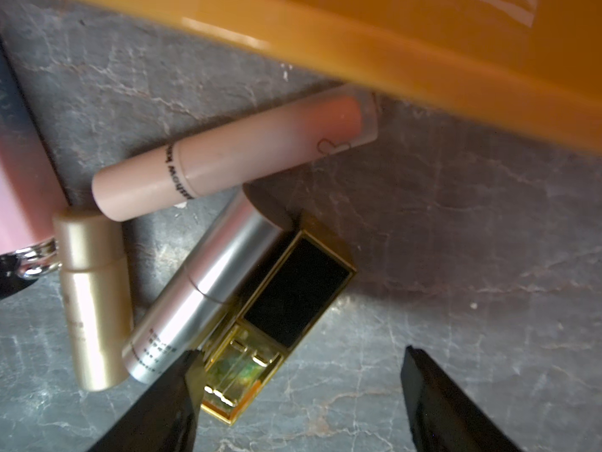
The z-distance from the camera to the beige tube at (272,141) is 8.8cm.
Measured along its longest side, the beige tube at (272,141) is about 9.3cm.
